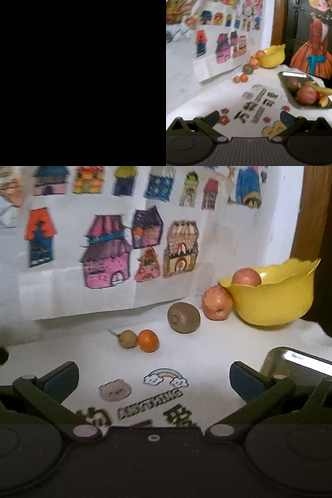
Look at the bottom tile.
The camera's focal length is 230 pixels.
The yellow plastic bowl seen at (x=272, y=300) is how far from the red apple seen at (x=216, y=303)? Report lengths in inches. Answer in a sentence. The segment joining the red apple seen at (x=216, y=303) and the yellow plastic bowl seen at (x=272, y=300) has a length of 4.3 in.
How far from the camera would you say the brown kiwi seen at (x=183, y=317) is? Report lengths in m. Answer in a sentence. From where the picture was taken, the brown kiwi seen at (x=183, y=317) is about 0.391 m away.
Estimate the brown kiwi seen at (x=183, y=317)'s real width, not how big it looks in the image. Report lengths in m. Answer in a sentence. A gripper closing on the brown kiwi seen at (x=183, y=317) needs an opening of about 0.059 m.
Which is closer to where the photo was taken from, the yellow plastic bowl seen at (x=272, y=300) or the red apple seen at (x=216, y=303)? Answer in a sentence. Comparing how far the yellow plastic bowl seen at (x=272, y=300) and the red apple seen at (x=216, y=303) are from the camera, the nearer is the yellow plastic bowl.
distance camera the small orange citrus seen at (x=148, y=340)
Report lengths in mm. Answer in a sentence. The small orange citrus seen at (x=148, y=340) is at a depth of 340 mm.
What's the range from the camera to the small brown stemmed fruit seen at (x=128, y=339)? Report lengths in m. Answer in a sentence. The small brown stemmed fruit seen at (x=128, y=339) lies at roughly 0.342 m from the camera.
